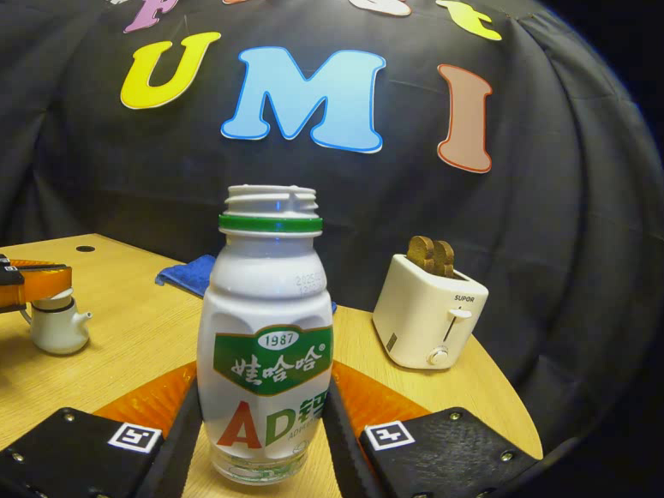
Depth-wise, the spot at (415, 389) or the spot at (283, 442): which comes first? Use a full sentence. Comparing the spot at (415, 389) and the spot at (283, 442), the smaller distance from the camera belongs to the spot at (283, 442).
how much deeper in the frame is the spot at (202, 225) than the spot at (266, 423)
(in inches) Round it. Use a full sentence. The spot at (202, 225) is more remote from the camera than the spot at (266, 423) by 19 inches.
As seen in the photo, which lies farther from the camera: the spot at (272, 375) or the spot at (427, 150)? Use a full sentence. In this photo, of the spot at (272, 375) and the spot at (427, 150), the more distant one is the spot at (427, 150).
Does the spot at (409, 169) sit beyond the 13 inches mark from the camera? yes
